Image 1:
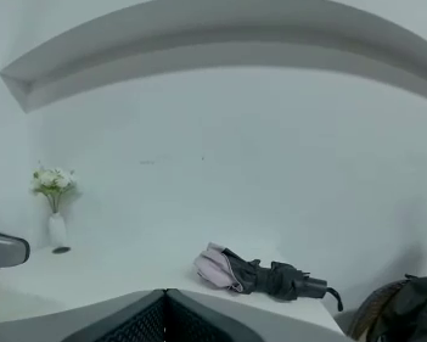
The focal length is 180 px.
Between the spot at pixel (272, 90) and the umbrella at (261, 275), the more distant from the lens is the spot at pixel (272, 90).
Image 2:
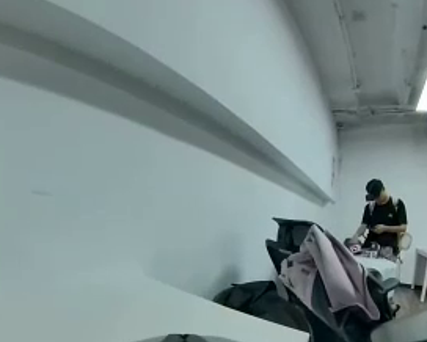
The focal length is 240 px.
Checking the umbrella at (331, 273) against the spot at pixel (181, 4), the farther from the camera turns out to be the spot at pixel (181, 4).
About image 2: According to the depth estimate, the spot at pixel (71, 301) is 476 mm from the camera.
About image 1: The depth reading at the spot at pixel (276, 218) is 548 mm.
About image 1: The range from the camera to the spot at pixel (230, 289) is 327 mm.
